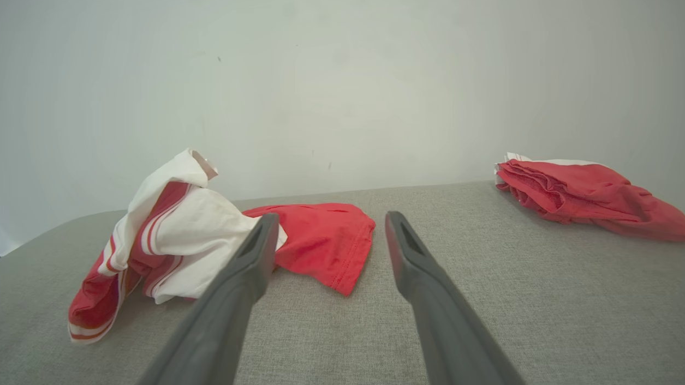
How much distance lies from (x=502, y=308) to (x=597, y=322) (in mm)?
65

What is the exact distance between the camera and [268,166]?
627 millimetres

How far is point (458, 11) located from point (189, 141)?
2.001 ft

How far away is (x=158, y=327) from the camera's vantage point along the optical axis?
225 millimetres

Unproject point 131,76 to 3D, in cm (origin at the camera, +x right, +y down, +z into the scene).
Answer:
(-46.4, -25.6, 58.4)

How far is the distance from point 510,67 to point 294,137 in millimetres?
441

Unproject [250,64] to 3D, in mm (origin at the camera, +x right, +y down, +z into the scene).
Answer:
(-184, -258, 549)

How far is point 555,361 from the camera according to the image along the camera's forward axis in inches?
6.41

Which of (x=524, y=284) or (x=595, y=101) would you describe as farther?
(x=595, y=101)

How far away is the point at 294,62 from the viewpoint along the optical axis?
1.768ft

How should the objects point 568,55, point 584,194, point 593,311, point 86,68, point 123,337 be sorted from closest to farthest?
point 593,311, point 123,337, point 584,194, point 568,55, point 86,68

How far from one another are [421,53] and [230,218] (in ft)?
1.523

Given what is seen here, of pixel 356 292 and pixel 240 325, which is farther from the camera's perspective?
pixel 356 292

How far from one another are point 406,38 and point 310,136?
0.854ft

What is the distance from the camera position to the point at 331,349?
19.0cm

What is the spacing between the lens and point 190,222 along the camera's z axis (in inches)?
8.80

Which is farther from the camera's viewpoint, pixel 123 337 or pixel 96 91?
pixel 96 91

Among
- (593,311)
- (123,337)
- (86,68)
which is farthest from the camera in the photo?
(86,68)

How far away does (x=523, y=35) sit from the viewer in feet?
1.572

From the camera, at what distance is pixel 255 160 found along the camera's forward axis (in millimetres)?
624

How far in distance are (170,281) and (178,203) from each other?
0.072 metres

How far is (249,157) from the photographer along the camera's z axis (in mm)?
624

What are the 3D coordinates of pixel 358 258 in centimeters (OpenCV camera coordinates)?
(1.5, 6.3, 25.0)
